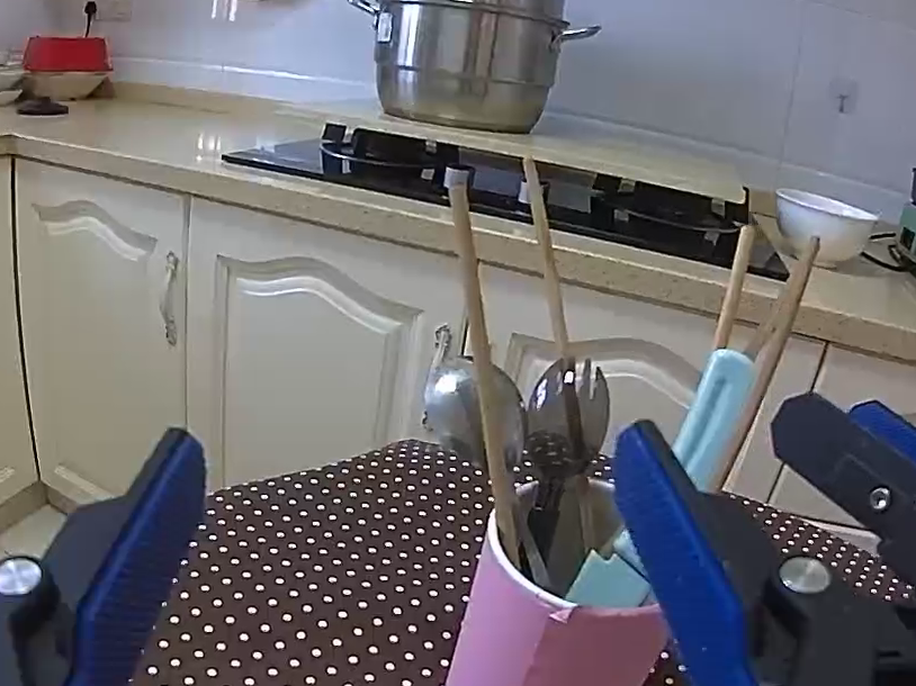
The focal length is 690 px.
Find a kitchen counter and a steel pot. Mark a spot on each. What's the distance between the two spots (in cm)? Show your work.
Kitchen counter: at (132, 146), depth ≈ 100.5 cm
Steel pot: at (467, 45), depth ≈ 93.9 cm
Offset across the image ≈ 52.6 cm
Depth offset = 100.5 − 93.9 = 6.6 cm
Straight-line distance = √(offset across the image² + depth offset²) = √(52.6² + 6.6²) = 53.0 cm
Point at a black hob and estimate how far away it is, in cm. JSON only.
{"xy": [492, 179], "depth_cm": 89.9}
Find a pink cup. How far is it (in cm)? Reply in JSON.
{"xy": [546, 676], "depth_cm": 20.5}
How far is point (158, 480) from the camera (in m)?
0.10
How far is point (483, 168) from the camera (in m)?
0.94
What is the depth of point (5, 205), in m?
1.04
